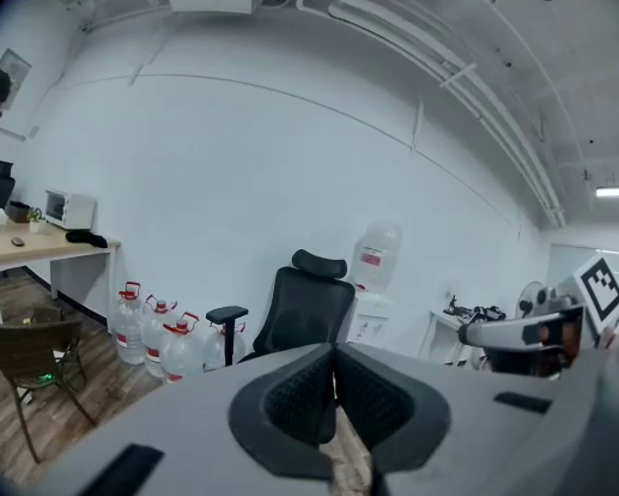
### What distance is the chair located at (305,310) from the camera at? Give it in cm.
106.3 cm

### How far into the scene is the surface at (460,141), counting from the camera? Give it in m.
1.428 m

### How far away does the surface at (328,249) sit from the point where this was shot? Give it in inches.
50.2 in

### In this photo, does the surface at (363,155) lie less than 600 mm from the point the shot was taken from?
no

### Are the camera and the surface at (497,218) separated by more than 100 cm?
yes

